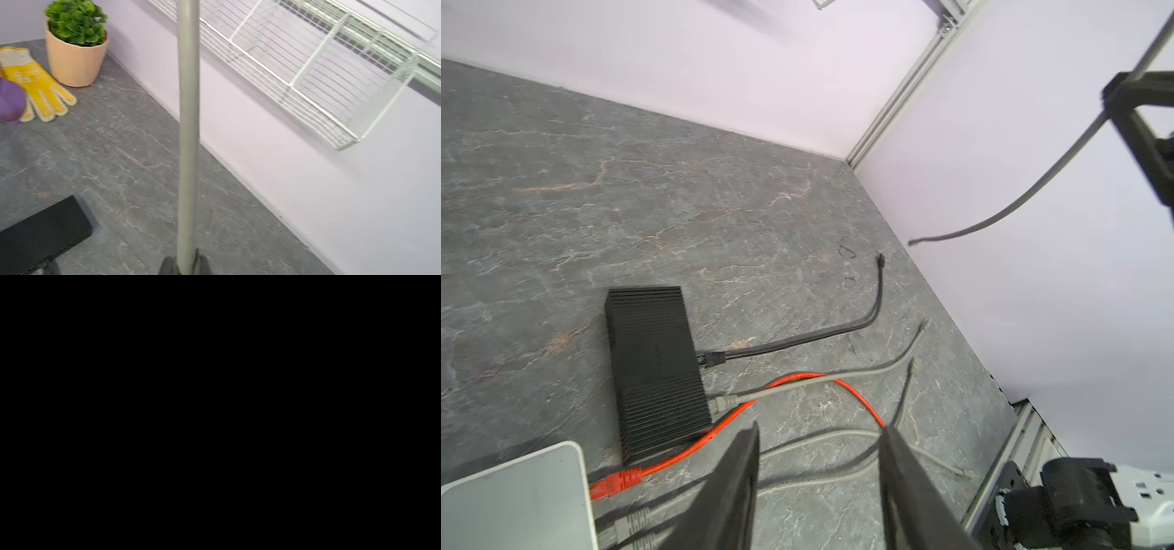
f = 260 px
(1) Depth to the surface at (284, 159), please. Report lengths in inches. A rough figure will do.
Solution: 24 inches
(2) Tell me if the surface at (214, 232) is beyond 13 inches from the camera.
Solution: Yes
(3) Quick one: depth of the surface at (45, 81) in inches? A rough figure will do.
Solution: 22 inches
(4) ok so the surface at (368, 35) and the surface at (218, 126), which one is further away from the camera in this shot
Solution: The surface at (218, 126)
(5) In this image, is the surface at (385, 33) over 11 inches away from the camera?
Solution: Yes
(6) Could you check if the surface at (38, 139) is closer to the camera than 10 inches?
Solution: No
